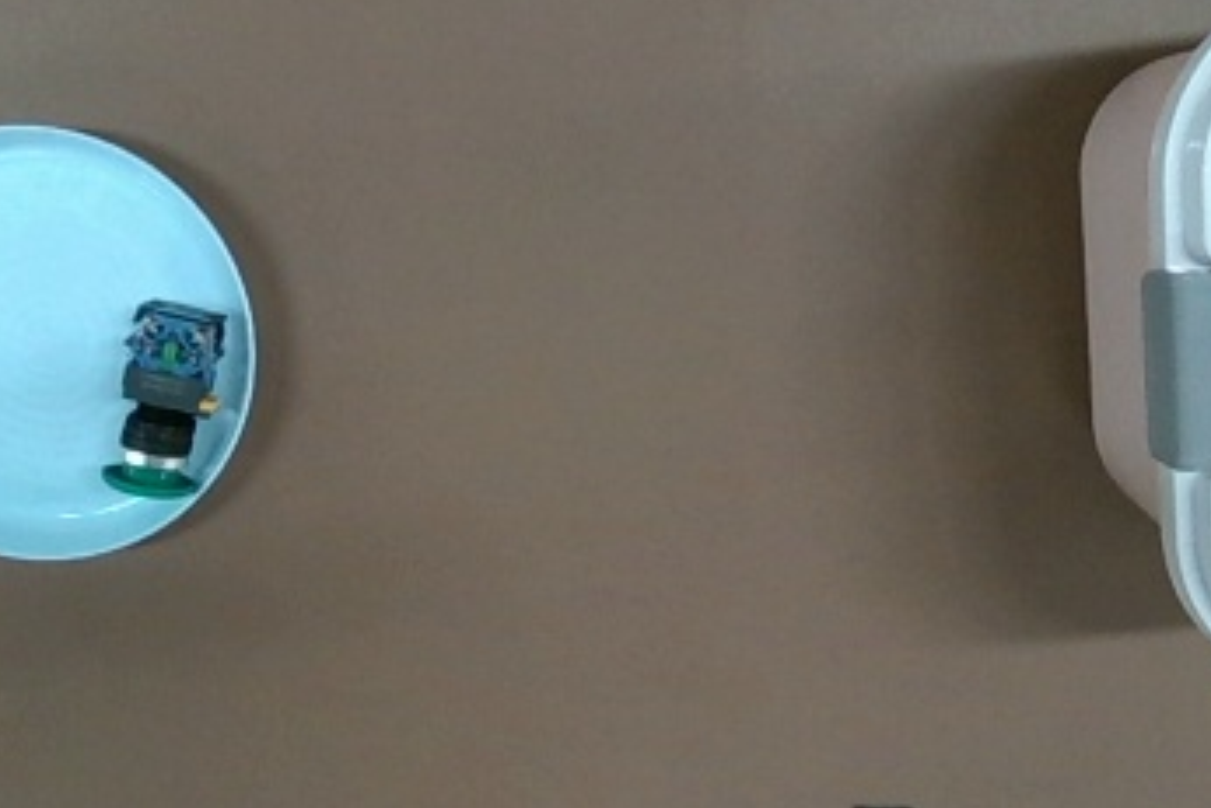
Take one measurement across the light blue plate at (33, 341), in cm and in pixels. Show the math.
Real size ≈ 18.4 cm
Edge pixels: (33, 127), (33, 557)
Size in pixels = 557 − 127 = 430 px
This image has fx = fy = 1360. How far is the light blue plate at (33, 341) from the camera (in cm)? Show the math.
Depth = focal length × real size ÷ size in pixels = 1360 × 18.4 ÷ 430 = 58.2 cm
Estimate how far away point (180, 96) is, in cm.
56.4
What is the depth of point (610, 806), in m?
0.618
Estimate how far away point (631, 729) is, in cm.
61.2
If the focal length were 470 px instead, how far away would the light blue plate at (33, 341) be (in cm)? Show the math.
Depth = focal length × real size ÷ size in pixels = 470 × 18.4 ÷ 430 = 20.1 cm
